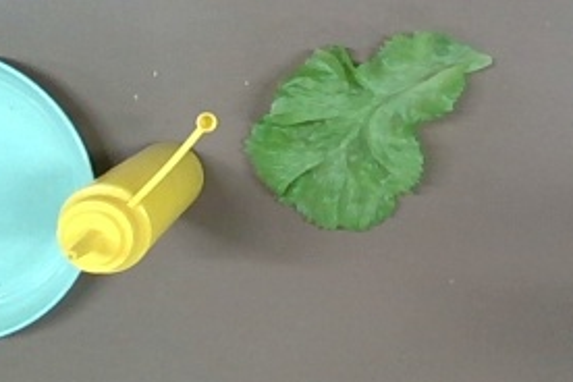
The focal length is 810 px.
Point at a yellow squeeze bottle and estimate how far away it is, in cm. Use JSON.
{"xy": [117, 214], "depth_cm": 39.6}
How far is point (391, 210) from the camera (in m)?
0.554
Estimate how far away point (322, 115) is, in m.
0.532
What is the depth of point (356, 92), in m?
0.533
